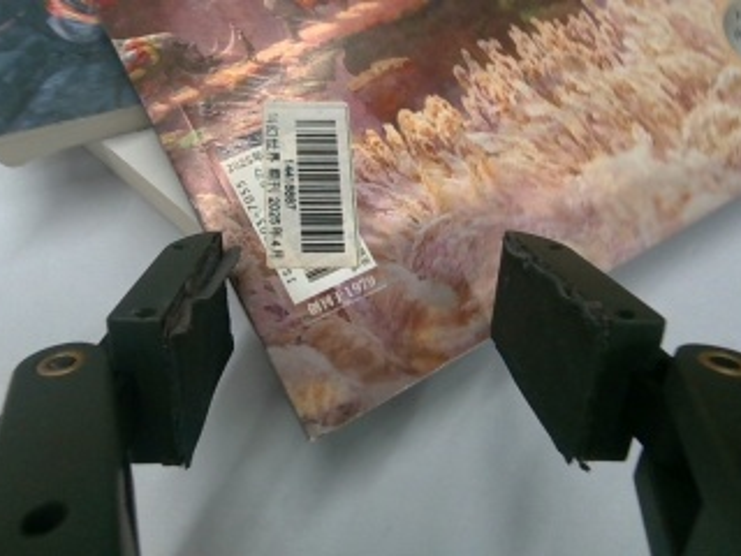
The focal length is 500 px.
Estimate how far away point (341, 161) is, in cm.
10.3
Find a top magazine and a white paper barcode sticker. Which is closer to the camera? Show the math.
Top magazine: at (56, 100), depth ≈ 11.8 cm
White paper barcode sticker: at (311, 235), depth ≈ 9.6 cm
Depths: 9.6 < 11.8
Closer to the camera: white paper barcode sticker
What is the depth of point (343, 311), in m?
0.092
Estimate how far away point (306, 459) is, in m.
0.114
